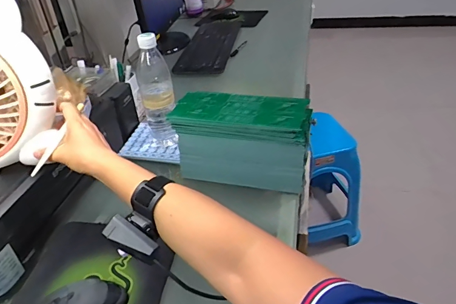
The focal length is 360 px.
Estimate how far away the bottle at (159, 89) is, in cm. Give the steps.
Edges: (143, 33), (167, 146)
True span ≈ 22.3 cm
Apparent span = √((167 − 143)² + (146 − 33)²) = 116 px
Distance from the camera = focal length × true span ÷ apparent span = 360 × 22.3 ÷ 116 = 69.2 cm
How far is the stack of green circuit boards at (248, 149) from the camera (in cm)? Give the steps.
Edges: (168, 118), (311, 118)
True span ≈ 25.6 cm
Apparent span = 311 − 168 = 143 px
Distance from the camera = focal length × true span ÷ apparent span = 360 × 25.6 ÷ 143 = 64.4 cm
